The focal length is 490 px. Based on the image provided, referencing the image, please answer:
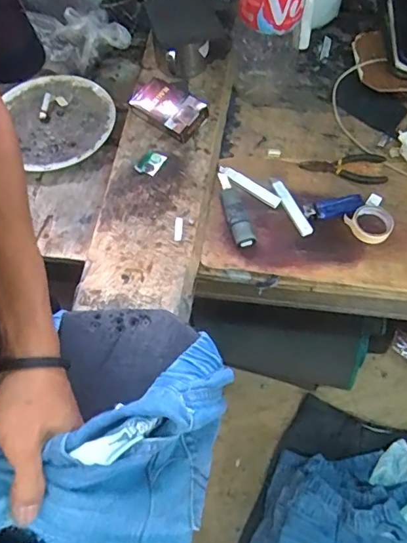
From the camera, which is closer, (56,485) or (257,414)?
(56,485)

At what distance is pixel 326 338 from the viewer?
123.6 centimetres

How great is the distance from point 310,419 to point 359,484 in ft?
0.600

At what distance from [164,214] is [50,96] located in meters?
0.256

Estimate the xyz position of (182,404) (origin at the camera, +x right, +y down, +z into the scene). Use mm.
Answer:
(-17, 108, 410)

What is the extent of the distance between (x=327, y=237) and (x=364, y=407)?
2.704 ft

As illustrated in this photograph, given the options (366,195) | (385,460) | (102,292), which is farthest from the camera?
(385,460)

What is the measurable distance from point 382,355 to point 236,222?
0.879m

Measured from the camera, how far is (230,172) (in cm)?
63.3

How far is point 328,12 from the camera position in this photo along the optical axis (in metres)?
0.732

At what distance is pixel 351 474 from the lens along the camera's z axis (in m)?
1.168

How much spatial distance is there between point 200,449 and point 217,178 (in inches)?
12.96

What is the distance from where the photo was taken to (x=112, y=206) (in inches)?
23.73

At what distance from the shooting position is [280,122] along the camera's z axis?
680 millimetres

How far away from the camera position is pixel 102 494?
1.287 ft

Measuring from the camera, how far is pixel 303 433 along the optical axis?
1242 mm

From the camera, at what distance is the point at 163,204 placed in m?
0.604

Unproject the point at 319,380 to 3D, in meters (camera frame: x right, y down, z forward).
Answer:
(0.281, 0.263, 1.195)

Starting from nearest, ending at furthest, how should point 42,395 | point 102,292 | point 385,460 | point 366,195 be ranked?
point 42,395 < point 102,292 < point 366,195 < point 385,460

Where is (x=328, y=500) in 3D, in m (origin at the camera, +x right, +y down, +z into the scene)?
(0.268, 0.488, 1.071)

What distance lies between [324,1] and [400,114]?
20.6 centimetres

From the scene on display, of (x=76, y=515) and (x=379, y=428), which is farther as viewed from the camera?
(x=379, y=428)

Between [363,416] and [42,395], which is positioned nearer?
[42,395]
